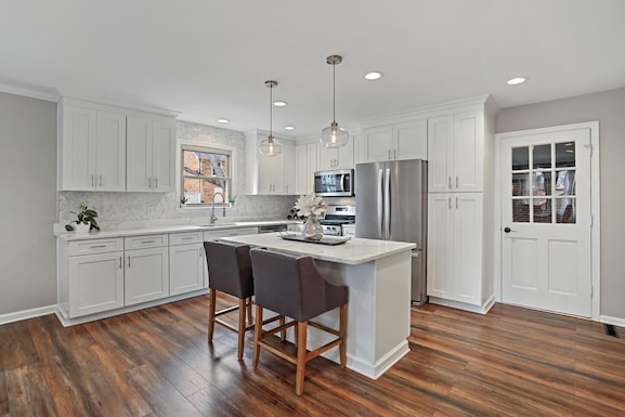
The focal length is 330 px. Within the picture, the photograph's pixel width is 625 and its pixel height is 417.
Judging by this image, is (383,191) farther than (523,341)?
Yes

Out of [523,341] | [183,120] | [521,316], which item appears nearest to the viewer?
[523,341]

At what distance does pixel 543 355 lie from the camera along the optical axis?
2.81 meters

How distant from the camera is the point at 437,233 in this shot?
161 inches

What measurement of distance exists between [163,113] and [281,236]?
2.33 metres

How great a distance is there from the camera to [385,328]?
2.56 m

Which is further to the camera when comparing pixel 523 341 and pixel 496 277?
pixel 496 277

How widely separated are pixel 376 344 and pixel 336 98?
255 cm

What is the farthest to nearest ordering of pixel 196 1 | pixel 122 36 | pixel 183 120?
pixel 183 120, pixel 122 36, pixel 196 1

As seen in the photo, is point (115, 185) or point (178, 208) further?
point (178, 208)

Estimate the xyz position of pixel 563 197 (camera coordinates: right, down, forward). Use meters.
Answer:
(2.79, -0.12, 3.77)

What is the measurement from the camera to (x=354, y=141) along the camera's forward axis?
5.28m

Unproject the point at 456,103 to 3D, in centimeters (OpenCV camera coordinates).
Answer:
(163, -119, 379)

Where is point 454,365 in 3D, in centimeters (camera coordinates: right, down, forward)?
(109, 121, 262)

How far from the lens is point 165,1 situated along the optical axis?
188cm

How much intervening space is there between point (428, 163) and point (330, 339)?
2.49 meters

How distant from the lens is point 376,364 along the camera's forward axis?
8.02ft

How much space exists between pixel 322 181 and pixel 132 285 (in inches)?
125

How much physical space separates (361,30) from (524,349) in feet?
9.56

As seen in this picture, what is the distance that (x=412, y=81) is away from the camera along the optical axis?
3.20m

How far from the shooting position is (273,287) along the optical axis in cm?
235

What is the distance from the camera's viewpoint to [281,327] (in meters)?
2.59

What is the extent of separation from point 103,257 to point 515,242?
4718 millimetres
